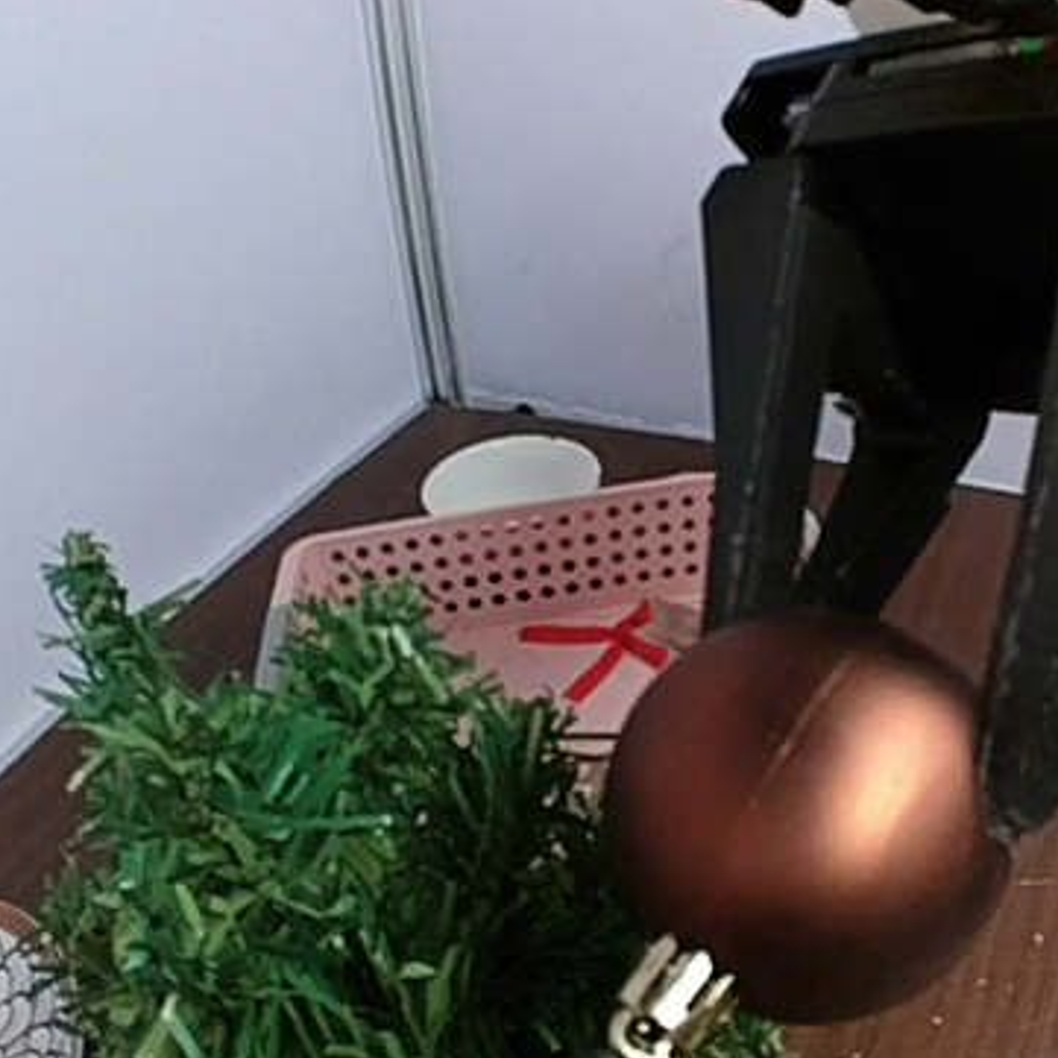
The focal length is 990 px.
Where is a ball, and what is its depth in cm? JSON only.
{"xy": [798, 822], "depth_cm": 9.3}
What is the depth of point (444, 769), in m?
0.165
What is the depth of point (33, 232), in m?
0.505
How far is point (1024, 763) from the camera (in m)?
0.098
